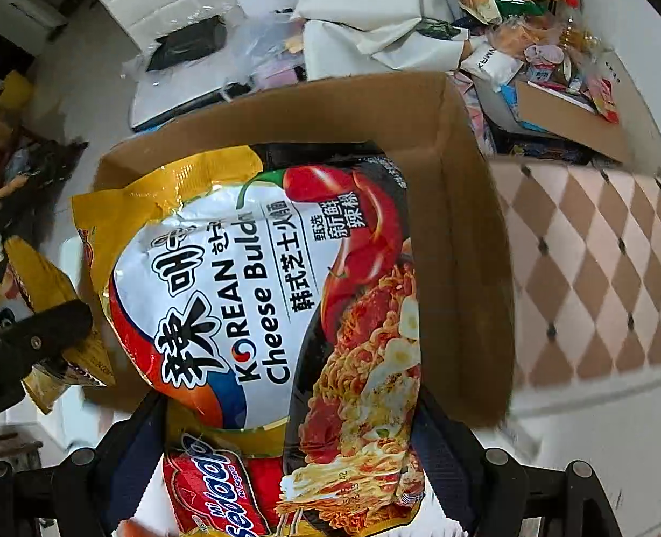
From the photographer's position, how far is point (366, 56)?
0.596m

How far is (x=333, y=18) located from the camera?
0.543 m

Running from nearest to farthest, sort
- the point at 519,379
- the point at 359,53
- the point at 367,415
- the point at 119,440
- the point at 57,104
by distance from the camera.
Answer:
1. the point at 119,440
2. the point at 367,415
3. the point at 519,379
4. the point at 359,53
5. the point at 57,104

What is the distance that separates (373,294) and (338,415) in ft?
0.109

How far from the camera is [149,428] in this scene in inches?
2.76

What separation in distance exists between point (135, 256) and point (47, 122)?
8.127 feet

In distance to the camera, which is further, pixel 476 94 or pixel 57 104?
pixel 57 104

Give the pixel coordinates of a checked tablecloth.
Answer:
(614,277)

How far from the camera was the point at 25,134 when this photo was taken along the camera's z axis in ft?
3.723

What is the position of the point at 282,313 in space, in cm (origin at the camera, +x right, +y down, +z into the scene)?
(-1.2, 1.1, 7.9)

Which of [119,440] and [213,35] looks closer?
[119,440]

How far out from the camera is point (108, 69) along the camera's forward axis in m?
1.402

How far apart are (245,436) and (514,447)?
207 millimetres

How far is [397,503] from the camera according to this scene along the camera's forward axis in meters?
0.089

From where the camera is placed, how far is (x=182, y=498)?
0.077 m

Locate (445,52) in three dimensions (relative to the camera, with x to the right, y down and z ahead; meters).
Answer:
(0.250, -0.449, 0.554)

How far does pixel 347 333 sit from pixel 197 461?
0.184 ft

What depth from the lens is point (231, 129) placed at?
21.8cm
